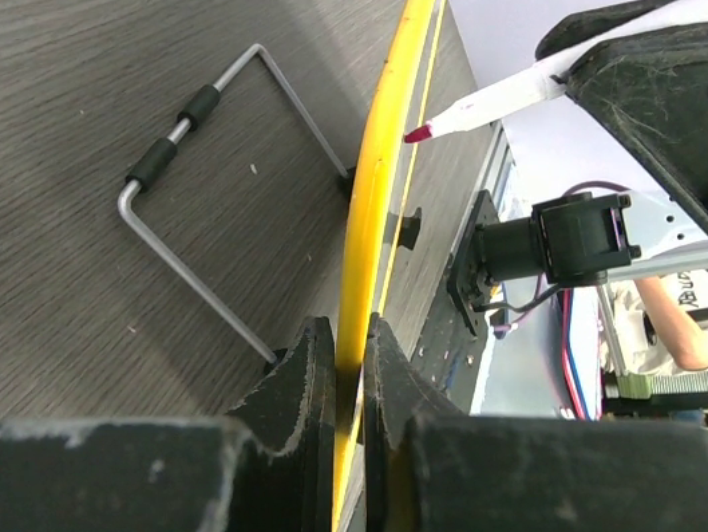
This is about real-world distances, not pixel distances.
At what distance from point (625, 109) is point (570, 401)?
82.5cm

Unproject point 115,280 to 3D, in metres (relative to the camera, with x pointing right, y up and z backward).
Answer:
(-0.091, -0.006, -0.200)

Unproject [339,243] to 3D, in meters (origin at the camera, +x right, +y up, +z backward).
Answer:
(-0.010, 0.015, -0.343)

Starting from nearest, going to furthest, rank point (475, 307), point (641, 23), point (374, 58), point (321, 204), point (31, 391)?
point (641, 23) → point (31, 391) → point (321, 204) → point (374, 58) → point (475, 307)

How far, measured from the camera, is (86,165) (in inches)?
7.79

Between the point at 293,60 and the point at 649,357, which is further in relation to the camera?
the point at 649,357

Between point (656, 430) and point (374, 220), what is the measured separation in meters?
0.066

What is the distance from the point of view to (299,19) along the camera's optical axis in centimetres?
35.0

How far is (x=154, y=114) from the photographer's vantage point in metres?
0.230

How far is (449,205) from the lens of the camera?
53.4 centimetres

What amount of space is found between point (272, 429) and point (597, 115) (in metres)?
0.111

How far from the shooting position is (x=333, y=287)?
32.7cm

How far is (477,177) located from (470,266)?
16.2 centimetres

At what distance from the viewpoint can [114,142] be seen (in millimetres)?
211

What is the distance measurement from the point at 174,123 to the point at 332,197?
0.420ft

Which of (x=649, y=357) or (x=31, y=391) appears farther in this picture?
(x=649, y=357)

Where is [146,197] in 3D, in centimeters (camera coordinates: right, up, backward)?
(-8.7, 2.9, -21.9)

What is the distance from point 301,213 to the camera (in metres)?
0.313

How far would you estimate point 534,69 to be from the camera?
0.127 metres

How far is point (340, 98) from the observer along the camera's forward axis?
0.379 metres

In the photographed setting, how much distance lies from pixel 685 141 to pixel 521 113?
68.7 centimetres

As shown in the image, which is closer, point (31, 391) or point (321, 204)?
point (31, 391)

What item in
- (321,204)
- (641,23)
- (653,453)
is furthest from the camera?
(321,204)
